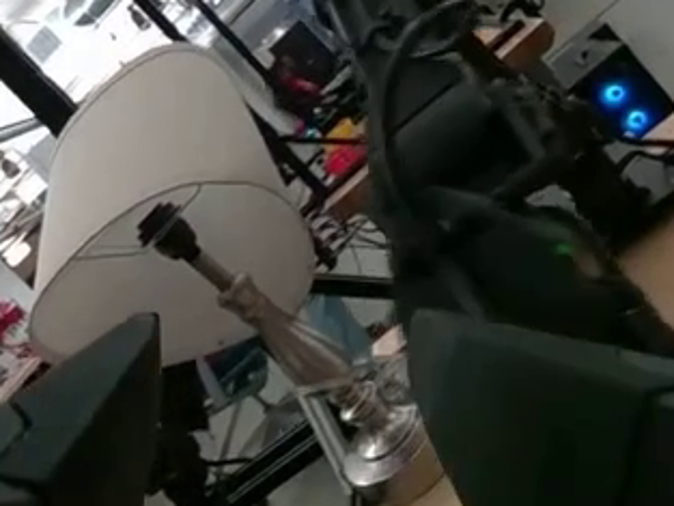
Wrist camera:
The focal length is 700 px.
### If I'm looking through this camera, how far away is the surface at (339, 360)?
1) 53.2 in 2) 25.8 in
2

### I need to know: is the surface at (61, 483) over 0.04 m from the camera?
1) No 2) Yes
2

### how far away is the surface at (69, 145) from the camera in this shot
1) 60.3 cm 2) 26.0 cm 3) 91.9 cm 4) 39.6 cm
1

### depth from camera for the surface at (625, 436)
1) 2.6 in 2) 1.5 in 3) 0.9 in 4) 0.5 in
1

